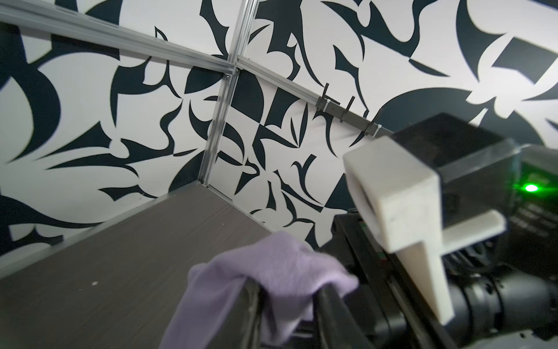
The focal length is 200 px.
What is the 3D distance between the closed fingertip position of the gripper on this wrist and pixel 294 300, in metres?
0.01

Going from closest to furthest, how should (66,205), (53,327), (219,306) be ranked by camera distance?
(219,306)
(53,327)
(66,205)

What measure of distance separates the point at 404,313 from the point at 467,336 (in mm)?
52

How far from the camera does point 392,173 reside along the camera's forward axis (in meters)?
0.07

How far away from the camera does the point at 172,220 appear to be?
56.5 cm

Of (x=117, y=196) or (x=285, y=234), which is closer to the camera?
(x=285, y=234)

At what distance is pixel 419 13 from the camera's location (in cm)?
47.5

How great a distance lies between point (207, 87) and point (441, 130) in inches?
25.80

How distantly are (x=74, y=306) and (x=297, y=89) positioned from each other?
65.2 cm

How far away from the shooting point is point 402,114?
21.09 inches

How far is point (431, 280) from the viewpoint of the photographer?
84mm

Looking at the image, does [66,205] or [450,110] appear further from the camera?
[450,110]

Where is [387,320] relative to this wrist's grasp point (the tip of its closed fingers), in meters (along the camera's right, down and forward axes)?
(0.051, 0.019, 0.001)

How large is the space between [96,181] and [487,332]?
644 millimetres

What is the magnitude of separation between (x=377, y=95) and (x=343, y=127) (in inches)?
4.65

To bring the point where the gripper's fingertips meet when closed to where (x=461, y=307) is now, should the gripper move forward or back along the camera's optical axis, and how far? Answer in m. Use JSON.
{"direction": "forward", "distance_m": 0.018}

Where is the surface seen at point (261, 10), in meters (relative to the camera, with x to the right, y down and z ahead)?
(-0.074, -0.446, 0.592)

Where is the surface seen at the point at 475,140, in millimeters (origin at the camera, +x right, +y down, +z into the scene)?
(62, -8, 64)

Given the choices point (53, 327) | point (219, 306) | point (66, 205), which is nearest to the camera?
point (219, 306)

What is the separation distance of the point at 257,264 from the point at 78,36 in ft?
1.40

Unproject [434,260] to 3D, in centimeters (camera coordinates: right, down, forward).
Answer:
(5.9, 3.5, 7.7)

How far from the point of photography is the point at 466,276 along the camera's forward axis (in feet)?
0.39

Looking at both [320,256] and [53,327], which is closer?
[320,256]

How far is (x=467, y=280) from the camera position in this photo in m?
0.12

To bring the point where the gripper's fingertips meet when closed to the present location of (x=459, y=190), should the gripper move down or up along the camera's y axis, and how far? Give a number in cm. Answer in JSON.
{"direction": "up", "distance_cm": 4.4}

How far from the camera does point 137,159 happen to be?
51.0 cm

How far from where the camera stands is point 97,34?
0.31 m
